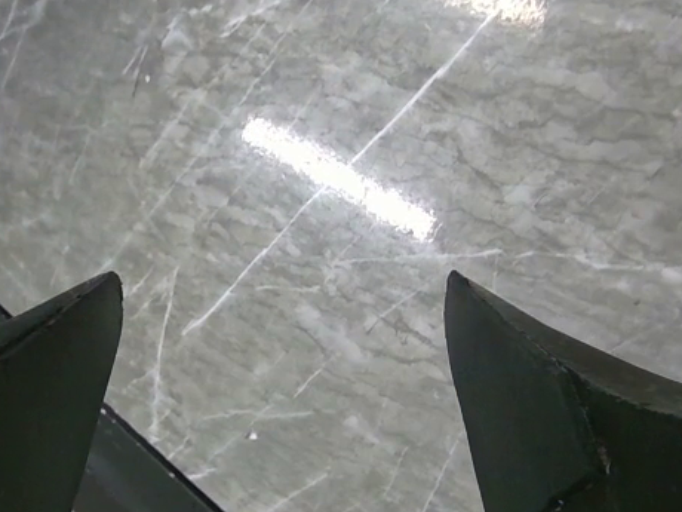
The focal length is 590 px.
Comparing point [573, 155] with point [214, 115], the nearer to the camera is point [573, 155].
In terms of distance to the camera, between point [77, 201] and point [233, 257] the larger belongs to point [77, 201].
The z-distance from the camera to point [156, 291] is four hundred six millimetres.
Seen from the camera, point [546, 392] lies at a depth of ninety-one millimetres.
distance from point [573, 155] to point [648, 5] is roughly sixty-six millimetres
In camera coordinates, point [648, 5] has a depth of two hundred thirty-eight millimetres.
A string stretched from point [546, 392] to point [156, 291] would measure three hundred fifty-four millimetres.
